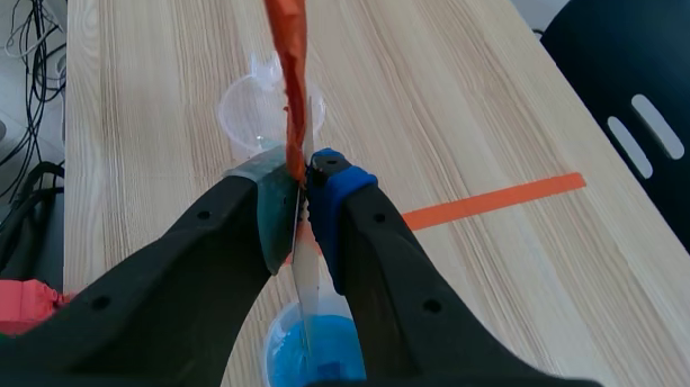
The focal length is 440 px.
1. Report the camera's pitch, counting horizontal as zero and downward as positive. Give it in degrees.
64
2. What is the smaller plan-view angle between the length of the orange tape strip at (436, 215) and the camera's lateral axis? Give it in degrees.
16
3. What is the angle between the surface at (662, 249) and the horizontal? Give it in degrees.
0
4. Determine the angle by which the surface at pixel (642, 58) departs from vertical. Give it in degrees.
16
